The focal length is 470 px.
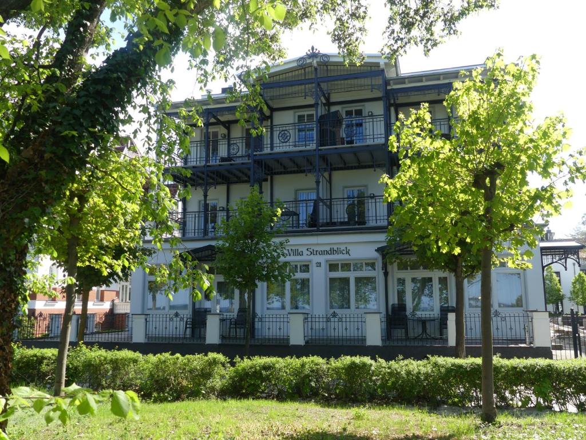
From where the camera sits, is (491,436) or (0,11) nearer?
(0,11)

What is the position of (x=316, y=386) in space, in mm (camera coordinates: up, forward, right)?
(-3303, 9414, 460)

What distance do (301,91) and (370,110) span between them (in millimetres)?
3170

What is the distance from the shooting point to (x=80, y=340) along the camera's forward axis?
15109mm

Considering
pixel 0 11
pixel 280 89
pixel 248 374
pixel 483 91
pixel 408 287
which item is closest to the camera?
pixel 0 11

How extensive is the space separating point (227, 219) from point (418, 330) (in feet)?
29.3

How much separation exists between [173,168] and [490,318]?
5528 millimetres

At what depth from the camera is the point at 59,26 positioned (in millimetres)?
8305

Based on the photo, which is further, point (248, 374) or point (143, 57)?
point (248, 374)

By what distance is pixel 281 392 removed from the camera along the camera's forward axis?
9.50 meters

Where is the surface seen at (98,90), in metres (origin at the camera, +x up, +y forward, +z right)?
(1.40, 5.13, -2.11)

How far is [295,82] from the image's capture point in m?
19.6

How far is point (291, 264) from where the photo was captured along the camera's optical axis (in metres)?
19.0

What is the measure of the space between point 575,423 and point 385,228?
1152 cm

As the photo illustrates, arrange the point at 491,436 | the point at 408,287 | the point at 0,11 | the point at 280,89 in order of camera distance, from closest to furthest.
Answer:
the point at 0,11 → the point at 491,436 → the point at 408,287 → the point at 280,89

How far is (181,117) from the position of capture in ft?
27.5

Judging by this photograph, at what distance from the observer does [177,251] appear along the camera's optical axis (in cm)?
562

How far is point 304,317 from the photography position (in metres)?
15.8

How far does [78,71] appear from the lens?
5.59 m

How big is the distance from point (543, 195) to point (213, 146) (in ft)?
57.9

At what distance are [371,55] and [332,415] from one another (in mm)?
15295

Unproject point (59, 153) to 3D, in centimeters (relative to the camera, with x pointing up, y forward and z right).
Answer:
(63, 454, -224)

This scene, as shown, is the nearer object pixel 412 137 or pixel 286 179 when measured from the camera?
pixel 412 137
